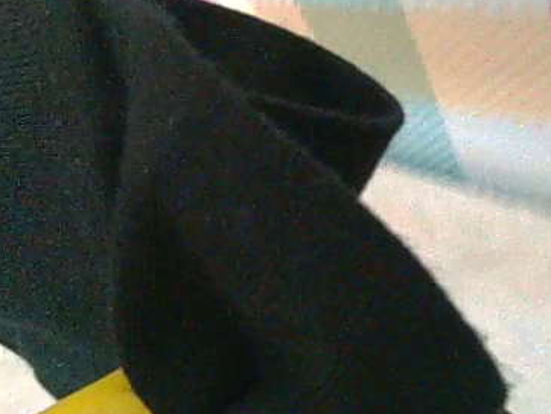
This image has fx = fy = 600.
How far does the spot at pixel (104, 11) lie from the point of view of this shot?
(1) 14.3 cm
(2) 8.1 cm
(3) 4.6 cm
(4) 2.6 cm
(2)
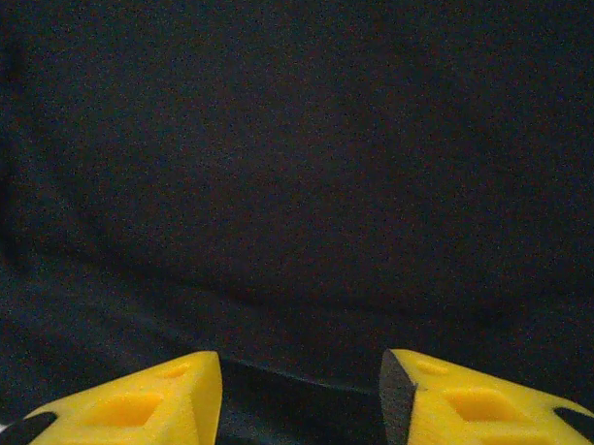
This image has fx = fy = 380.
How far does the spot at pixel (367, 143) lie from the point of view of this shot?
(1) 87.3 cm
(2) 51.7 cm
(3) 18.1 cm
(4) 30.6 cm
(3)
